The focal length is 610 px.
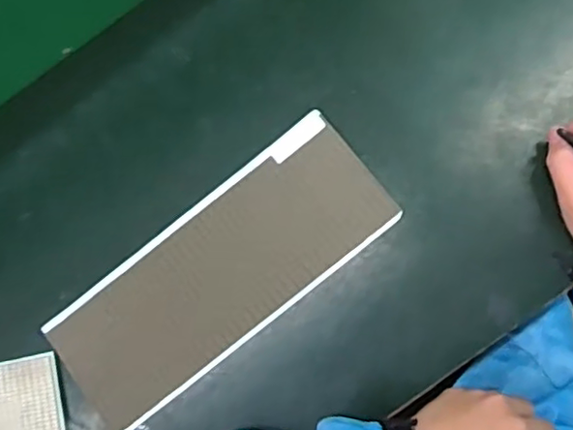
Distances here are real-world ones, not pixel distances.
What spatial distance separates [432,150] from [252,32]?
0.17 metres

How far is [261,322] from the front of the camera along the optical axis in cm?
47.6

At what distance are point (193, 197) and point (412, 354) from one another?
21.1 cm

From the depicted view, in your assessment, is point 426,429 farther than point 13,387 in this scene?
No

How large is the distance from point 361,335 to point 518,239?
0.14 meters

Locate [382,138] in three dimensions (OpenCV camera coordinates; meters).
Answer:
(0.075, -0.059, 0.486)

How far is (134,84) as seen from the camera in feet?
1.62

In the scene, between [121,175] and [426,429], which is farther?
[121,175]

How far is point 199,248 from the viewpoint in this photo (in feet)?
1.61

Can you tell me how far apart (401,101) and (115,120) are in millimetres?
229

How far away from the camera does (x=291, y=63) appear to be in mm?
489

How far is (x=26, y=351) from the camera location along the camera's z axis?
0.49 m

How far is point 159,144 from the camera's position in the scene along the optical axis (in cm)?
49.5

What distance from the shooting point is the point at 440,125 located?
1.559 feet

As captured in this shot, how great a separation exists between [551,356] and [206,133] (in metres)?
0.42

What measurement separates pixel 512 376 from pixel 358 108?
31.2 cm

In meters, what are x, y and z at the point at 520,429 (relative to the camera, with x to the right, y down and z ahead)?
(0.164, 0.150, 0.431)

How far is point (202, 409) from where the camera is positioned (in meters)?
0.47

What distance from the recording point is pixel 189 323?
483mm

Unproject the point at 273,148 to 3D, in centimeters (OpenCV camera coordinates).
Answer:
(-1.1, -5.3, 49.5)
